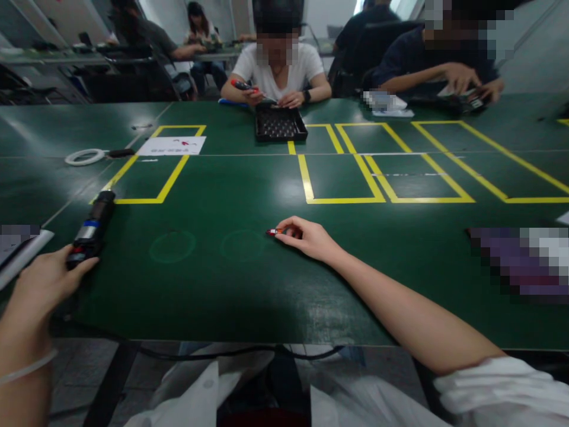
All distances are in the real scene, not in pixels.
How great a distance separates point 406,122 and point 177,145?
92.9 centimetres

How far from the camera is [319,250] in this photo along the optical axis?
1.025 feet

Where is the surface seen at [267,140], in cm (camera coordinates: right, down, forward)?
(-6.6, -35.3, 69.1)

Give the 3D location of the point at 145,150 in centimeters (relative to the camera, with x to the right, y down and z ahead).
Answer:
(-48.9, -29.4, 62.4)

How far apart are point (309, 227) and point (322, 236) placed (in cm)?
2.9

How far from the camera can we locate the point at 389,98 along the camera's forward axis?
915mm

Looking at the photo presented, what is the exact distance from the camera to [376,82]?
0.935 meters

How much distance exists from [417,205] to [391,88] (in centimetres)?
90.1

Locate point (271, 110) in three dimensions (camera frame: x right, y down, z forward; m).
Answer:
(-0.066, -0.649, 0.896)

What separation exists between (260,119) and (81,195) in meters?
0.725

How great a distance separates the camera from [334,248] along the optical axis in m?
0.311

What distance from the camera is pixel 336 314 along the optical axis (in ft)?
0.950

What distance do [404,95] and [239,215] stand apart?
112.3cm

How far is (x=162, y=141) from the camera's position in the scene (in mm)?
677

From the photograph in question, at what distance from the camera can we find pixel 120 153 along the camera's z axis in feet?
2.006

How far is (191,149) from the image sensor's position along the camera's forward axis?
641 millimetres

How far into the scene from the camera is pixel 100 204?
0.402 meters
